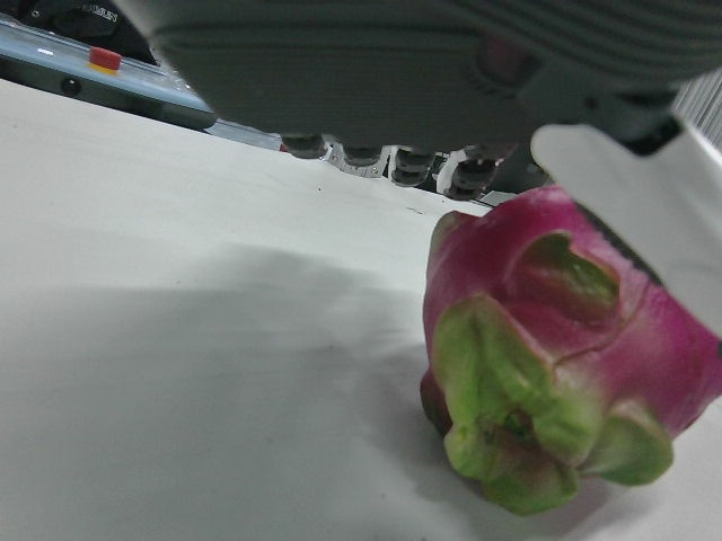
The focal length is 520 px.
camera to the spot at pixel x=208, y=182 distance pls Roughly 36.9 cm.
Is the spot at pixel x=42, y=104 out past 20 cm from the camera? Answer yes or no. Yes.
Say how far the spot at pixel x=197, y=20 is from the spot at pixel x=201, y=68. Roughly 0.9 cm.
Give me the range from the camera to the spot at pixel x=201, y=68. Roughly 8.7 cm.
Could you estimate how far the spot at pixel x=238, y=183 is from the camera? Roughly 39.7 cm.
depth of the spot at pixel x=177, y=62 Roughly 8.6 cm.
